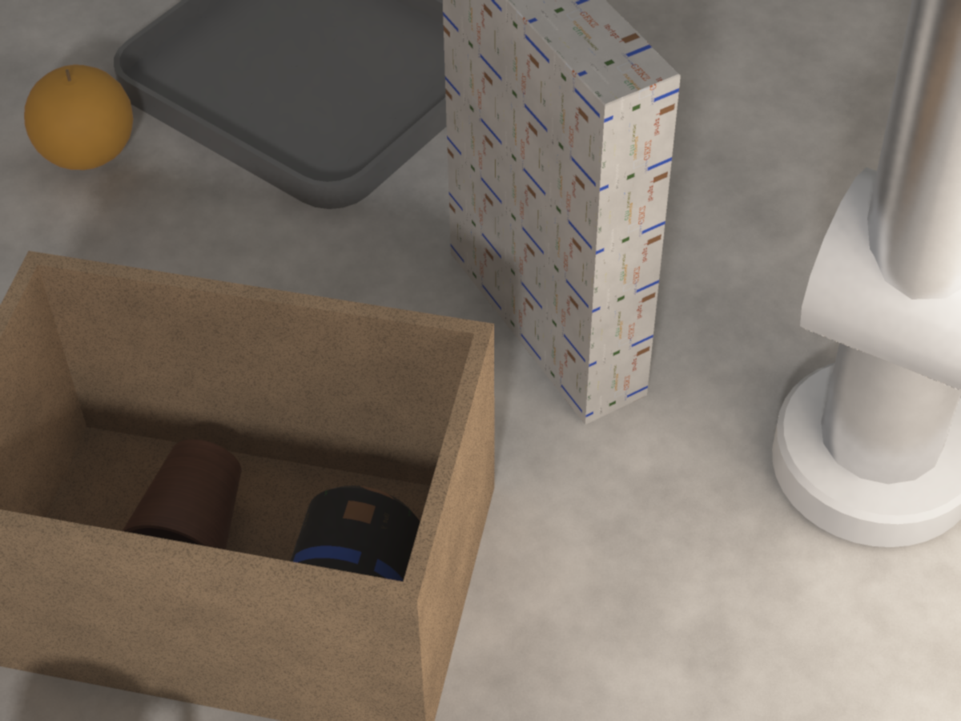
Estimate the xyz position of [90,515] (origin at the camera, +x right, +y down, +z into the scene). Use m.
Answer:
(-0.262, 0.104, 1.168)

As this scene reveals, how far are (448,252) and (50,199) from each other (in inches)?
12.57

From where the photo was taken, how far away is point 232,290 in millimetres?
1072

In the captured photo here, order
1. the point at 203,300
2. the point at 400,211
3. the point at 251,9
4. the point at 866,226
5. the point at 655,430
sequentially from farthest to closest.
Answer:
the point at 251,9
the point at 400,211
the point at 655,430
the point at 203,300
the point at 866,226

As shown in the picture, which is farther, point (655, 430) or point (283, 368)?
point (655, 430)

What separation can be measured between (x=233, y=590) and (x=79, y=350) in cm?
26.3

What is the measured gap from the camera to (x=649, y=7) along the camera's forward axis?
150.7 cm

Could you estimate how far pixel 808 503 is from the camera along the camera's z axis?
1.15 metres

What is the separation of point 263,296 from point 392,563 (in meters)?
0.18

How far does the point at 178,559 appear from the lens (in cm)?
94.9

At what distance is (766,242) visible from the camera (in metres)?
1.33

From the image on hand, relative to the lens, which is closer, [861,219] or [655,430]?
[861,219]

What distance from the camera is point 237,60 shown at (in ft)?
4.80

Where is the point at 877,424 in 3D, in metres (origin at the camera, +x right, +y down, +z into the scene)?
(0.251, 0.041, 1.098)

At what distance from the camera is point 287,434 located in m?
1.17

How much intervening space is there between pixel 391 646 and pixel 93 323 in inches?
12.22

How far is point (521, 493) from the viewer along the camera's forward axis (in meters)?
1.18
